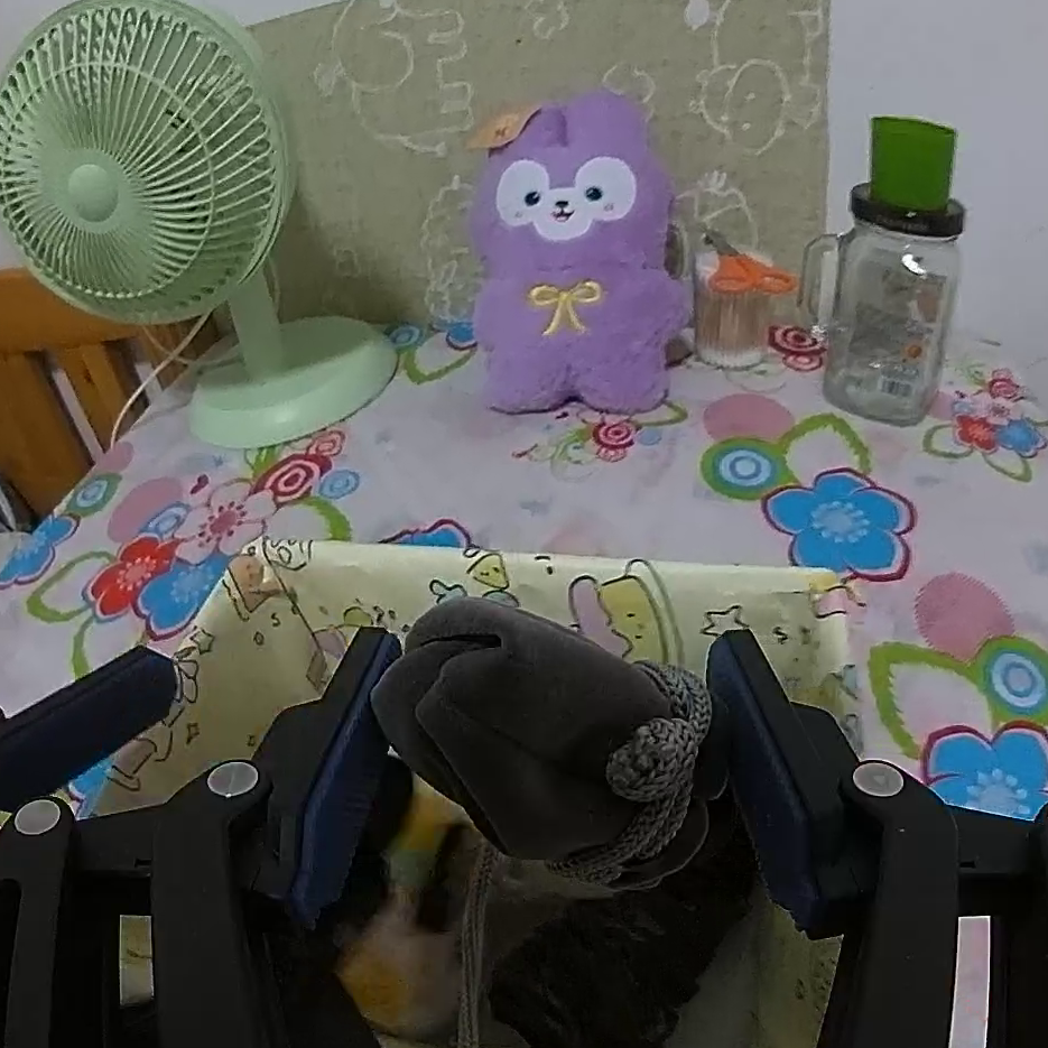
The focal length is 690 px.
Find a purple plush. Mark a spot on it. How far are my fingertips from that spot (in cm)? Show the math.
Where the fingertips would meet: at (559, 660), depth ≈ 12.9 cm
Purple plush: at (581, 306), depth ≈ 41.1 cm
Forward = object depth - fingertip depth = 41.1 - 12.9 = 28.2 cm
Right of the fingertips ≈ 1.5 cm
Down from the fingertips ≈ -13.6 cm
Distance = √(forward² + right² + down²) = √(28.2² + 1.5² + (-13.6)²) = 31.3 cm
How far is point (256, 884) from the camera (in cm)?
6.2
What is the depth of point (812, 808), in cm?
7.1
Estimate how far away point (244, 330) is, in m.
0.469
